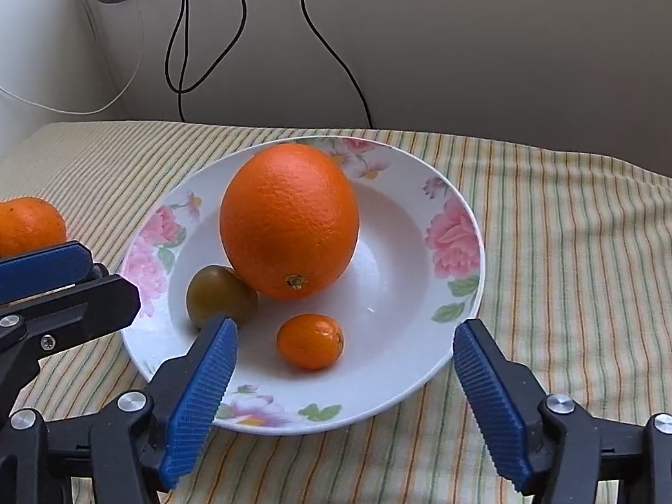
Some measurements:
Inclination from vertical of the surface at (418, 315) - 56 deg
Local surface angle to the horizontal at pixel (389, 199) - 32 deg
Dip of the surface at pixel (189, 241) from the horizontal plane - 32 deg
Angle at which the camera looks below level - 48 deg
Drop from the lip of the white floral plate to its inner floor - 1.1 inches
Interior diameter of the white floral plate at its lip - 6.6 inches
